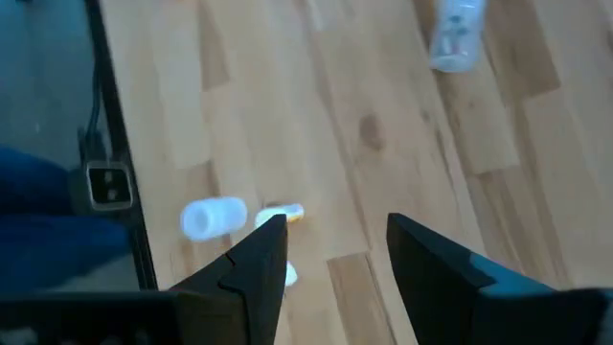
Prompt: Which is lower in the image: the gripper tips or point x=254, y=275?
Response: Point x=254, y=275 is lower in the image.

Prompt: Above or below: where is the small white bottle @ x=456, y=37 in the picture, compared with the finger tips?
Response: The small white bottle @ x=456, y=37 appears above the finger tips in the picture.

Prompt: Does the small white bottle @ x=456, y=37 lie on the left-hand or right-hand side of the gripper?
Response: Right!

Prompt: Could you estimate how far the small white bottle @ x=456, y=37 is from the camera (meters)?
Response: Estimated at 0.242 metres.

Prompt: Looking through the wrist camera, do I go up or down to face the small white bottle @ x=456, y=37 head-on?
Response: Direction: up.

